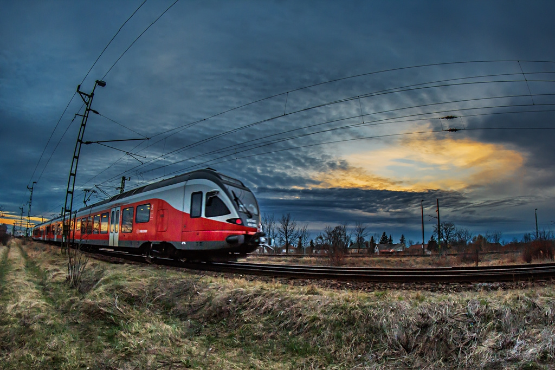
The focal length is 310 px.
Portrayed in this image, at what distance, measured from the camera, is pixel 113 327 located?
5.64 meters

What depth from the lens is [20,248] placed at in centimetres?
3525

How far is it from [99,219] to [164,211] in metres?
10.2

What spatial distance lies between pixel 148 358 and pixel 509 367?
4769 mm

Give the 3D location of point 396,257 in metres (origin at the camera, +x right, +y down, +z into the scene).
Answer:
(10.98, 6.65, 28.22)

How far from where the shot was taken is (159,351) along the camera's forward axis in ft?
14.9

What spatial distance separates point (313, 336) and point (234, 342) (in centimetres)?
131

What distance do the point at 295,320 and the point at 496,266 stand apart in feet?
37.3

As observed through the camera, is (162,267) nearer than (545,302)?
No

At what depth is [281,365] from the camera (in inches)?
169

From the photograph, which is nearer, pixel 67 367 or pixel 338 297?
pixel 67 367

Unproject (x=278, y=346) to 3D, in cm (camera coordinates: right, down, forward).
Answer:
(2, 259, 491)

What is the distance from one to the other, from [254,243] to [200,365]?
7.65 m

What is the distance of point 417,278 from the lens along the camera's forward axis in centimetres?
837

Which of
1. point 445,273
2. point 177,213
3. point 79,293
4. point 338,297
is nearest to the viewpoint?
point 338,297

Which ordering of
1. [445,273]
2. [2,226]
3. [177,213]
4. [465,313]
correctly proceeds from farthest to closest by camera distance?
[2,226] > [177,213] > [445,273] > [465,313]

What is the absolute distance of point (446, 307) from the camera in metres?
5.04

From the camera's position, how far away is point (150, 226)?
48.3 ft

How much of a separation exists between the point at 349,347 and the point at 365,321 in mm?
578

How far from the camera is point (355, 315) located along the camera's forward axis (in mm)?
5133

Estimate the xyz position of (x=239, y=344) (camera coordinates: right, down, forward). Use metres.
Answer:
(-0.63, 2.64, 5.07)

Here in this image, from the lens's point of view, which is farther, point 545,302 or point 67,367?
point 545,302

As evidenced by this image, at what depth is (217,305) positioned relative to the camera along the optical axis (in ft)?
20.4
